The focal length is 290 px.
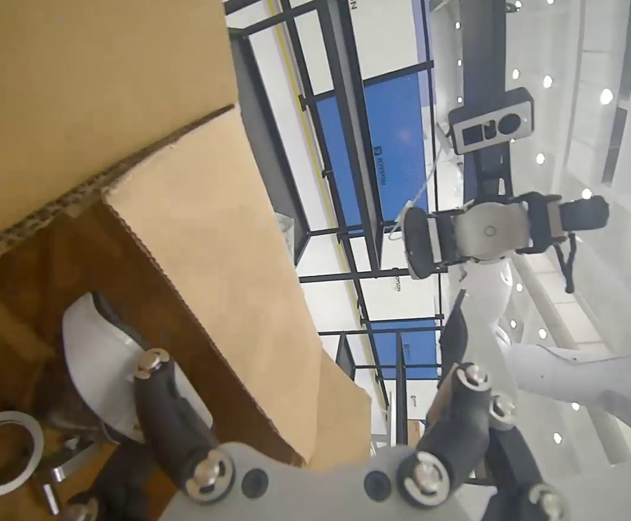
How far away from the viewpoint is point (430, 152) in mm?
2579

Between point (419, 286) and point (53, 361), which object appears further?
point (419, 286)

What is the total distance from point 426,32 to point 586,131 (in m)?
3.497

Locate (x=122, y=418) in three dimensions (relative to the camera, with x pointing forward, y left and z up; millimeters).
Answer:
(78, 56, -45)

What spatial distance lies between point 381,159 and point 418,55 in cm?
81.0

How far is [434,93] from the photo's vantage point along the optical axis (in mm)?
2317

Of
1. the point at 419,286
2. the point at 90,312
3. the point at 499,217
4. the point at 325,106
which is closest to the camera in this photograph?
the point at 90,312

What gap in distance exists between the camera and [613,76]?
131.53 inches

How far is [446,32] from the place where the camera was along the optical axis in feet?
7.263

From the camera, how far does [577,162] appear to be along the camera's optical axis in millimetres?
4108

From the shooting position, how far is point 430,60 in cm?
220.5

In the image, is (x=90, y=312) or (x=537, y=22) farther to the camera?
(x=537, y=22)

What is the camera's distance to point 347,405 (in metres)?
0.305

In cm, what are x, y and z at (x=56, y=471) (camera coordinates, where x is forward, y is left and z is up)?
(16.2, 16.8, -13.5)

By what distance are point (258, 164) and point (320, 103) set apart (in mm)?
1844

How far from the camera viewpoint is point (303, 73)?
2.501 m

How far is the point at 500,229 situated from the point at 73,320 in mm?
280
